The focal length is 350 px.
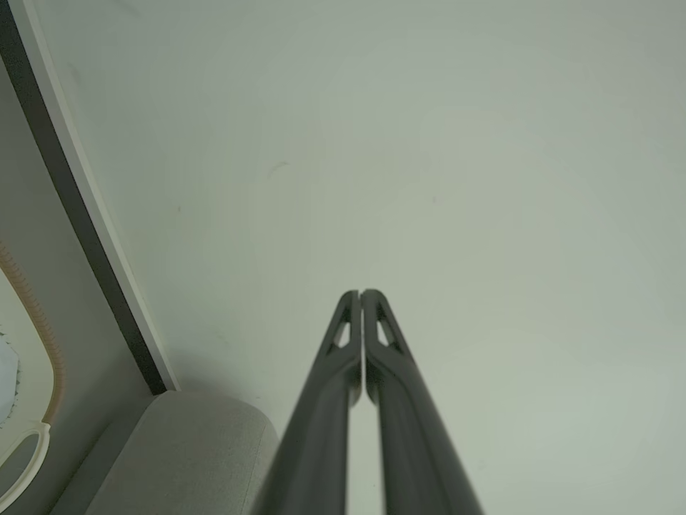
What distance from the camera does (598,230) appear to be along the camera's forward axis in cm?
56.3

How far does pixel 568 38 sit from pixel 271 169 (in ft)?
1.438

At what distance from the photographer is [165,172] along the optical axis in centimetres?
56.1

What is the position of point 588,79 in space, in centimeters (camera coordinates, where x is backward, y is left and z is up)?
(-45.7, -33.1, 24.0)

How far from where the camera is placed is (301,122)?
50.9 centimetres

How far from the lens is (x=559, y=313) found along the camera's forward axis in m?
0.652

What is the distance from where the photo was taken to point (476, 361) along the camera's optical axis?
2.387 ft

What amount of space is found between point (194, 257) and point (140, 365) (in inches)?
13.28

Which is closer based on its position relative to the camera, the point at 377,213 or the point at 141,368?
the point at 377,213

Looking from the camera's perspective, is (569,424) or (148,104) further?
(569,424)

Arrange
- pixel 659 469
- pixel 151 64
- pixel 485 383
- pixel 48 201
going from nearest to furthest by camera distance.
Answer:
1. pixel 151 64
2. pixel 48 201
3. pixel 485 383
4. pixel 659 469

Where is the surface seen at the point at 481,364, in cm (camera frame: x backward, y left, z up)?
(-73.1, -30.1, -23.2)

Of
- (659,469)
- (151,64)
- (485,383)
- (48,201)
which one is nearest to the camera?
(151,64)

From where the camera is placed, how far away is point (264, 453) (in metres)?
0.625

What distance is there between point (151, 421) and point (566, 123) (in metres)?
0.844

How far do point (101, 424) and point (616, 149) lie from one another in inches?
40.09

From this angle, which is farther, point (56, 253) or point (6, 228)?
point (56, 253)

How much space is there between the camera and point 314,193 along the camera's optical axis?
0.563 meters

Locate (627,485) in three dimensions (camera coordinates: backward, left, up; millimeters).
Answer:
(-948, -857, -686)

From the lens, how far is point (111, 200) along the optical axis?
1.936 feet

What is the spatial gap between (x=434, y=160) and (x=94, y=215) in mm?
567

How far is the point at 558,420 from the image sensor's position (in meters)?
0.813

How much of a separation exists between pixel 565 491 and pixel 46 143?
1513 mm
